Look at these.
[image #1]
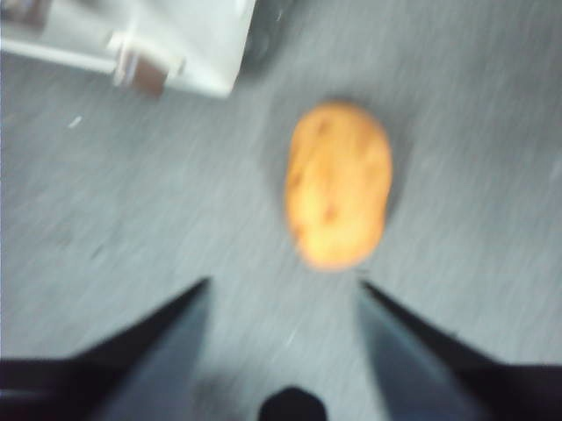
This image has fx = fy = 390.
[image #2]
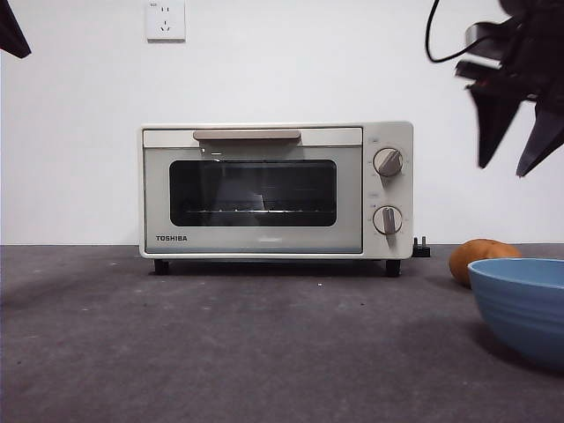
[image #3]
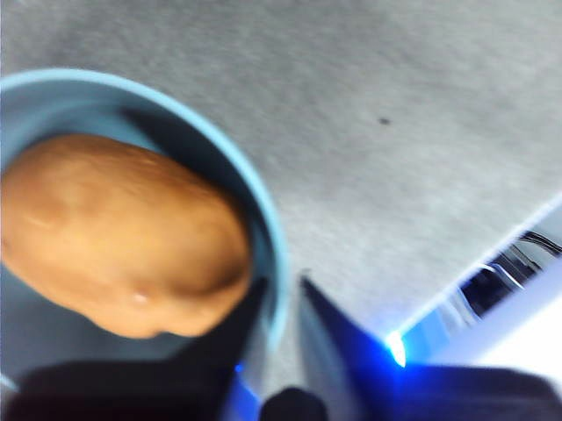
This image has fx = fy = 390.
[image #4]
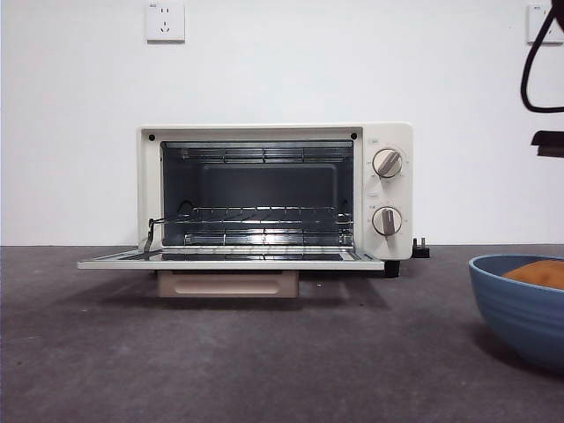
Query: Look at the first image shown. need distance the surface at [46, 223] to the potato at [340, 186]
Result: I get 0.22 meters.
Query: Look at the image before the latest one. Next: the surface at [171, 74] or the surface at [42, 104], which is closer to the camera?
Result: The surface at [42, 104] is nearer.
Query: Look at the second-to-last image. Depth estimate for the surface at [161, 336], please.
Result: Looks like 0.17 meters.
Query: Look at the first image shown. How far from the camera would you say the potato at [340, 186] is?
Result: The potato at [340, 186] sits about 0.22 meters away.
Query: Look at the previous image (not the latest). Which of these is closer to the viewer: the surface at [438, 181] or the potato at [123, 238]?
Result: The nearer one is the potato at [123, 238].
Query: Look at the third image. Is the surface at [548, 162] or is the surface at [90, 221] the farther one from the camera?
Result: the surface at [548, 162]
